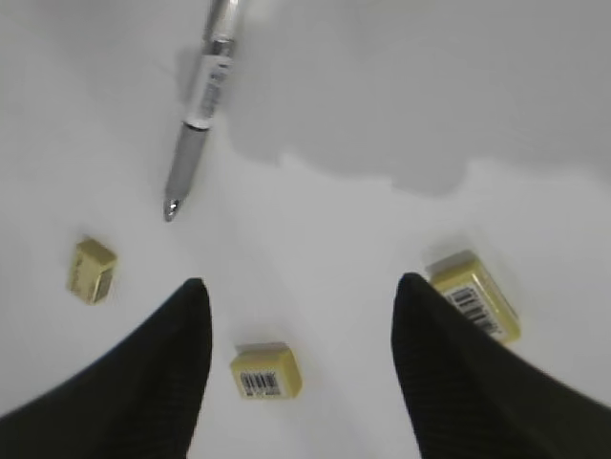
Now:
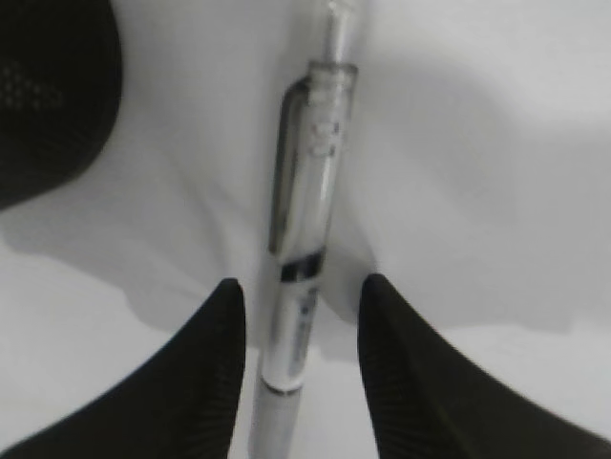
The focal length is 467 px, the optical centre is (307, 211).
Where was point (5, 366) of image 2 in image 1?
[34, 92]
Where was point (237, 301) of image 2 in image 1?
on the gripper
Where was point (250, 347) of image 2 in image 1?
[173, 107]
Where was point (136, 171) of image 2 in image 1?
out of view
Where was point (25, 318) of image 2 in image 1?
[53, 61]
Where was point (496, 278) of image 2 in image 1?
[305, 84]
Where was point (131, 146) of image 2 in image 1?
out of view
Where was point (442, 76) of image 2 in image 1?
out of view
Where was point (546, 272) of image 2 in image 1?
[329, 85]
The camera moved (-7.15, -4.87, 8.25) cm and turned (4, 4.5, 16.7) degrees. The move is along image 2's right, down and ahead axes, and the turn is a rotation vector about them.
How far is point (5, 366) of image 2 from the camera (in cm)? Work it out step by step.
Same point in image 1: (34, 92)
Lens distortion: small
Corrected for the turn = (34, 92) rotated by (-4, -4.5, -16.7) degrees = (-34, 212)
Shift in y = 212 − 366 = -154 px
Pixels from centre = 212 − 211 = 1 px
Depth = (focal length × move down − pixels from centre × move ahead) ÷ shift = (467 × (-4.87) − 1 × 8.25) ÷ (-154) = (-2274.29 − 8.25) ÷ (-154) = -2282.54 ÷ (-154) = 14.8 cm
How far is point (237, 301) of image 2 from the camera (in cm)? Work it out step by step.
Same point in image 1: it moves with the camera, so can't triangulate
Depth by eye ≈ 10.5 cm
